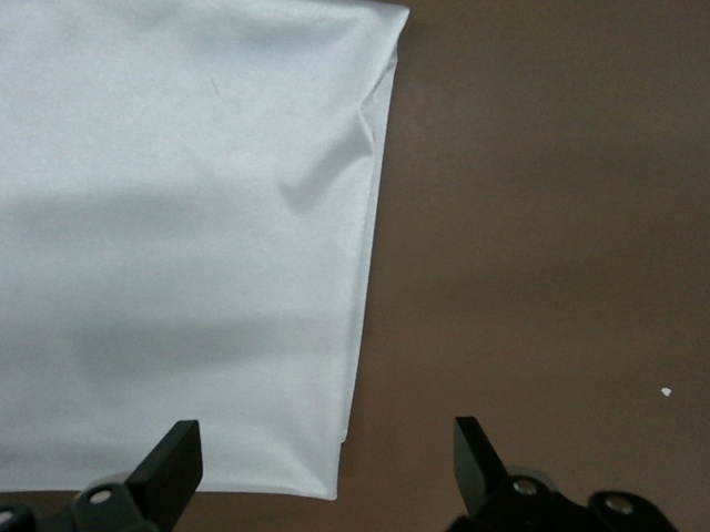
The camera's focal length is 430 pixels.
[request] Determine whether point (680, 190) or point (646, 479) is closer to the camera.
[reply] Point (680, 190)
[request] Report the depth value at point (520, 277).
[reply] 335 mm
[request] Who's closer to the camera, point (337, 167) or point (414, 371)?
[reply] Point (337, 167)
[request] From point (251, 374), how far is point (627, 113)?
[reply] 339 mm
[request] How far would I have to move to get from point (520, 277) to point (646, 479) in a straight line?
[reply] 253 mm
[request] Tell me the distance from the camera to point (251, 374).
[reply] 305 mm
